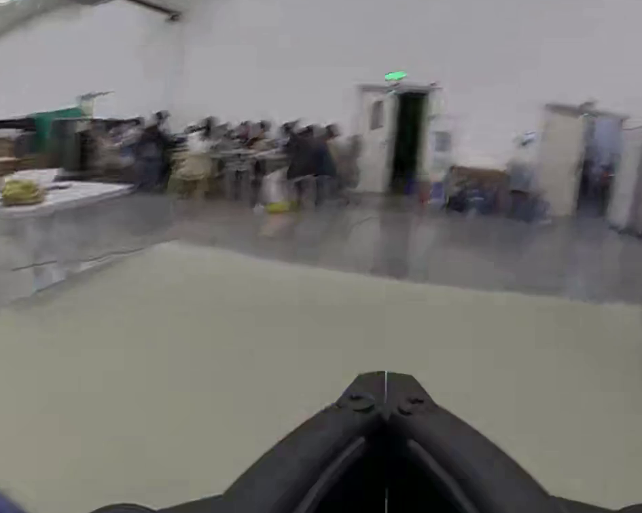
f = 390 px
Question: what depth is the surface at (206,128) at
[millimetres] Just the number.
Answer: 5331

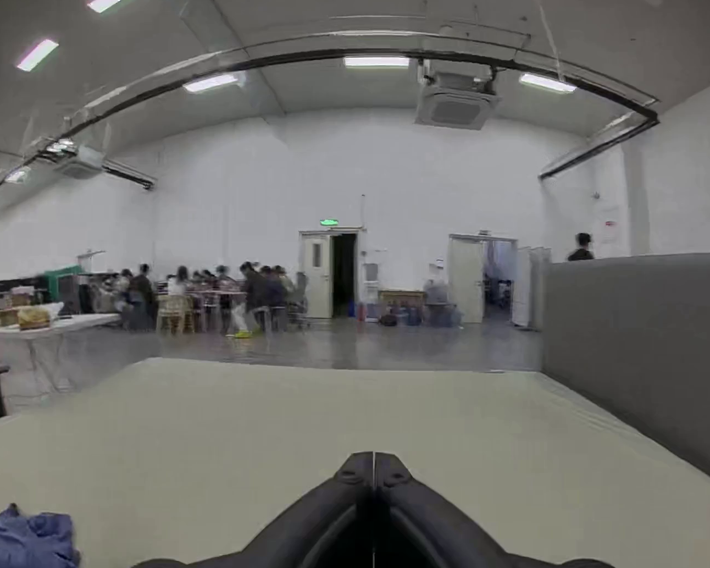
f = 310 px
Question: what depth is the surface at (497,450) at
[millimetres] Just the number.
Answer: 613

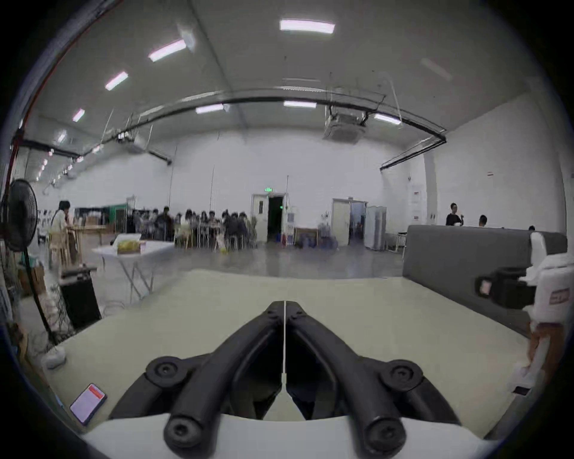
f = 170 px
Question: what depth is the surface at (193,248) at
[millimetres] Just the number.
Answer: 5239

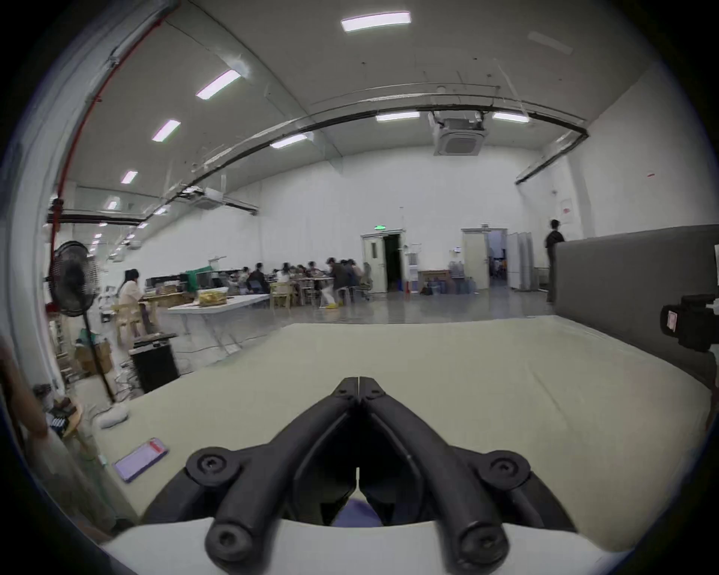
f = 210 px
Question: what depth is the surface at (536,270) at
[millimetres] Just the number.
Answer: 5267

